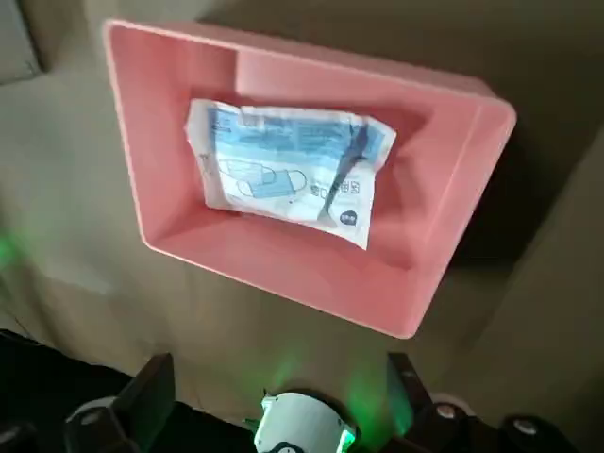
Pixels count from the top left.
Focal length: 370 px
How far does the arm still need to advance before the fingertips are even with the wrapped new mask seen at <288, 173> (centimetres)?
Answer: about 25.6 cm
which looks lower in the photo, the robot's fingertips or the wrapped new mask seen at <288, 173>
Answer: the robot's fingertips
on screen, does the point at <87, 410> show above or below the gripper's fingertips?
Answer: below
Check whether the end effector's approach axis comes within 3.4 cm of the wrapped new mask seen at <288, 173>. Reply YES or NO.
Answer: NO
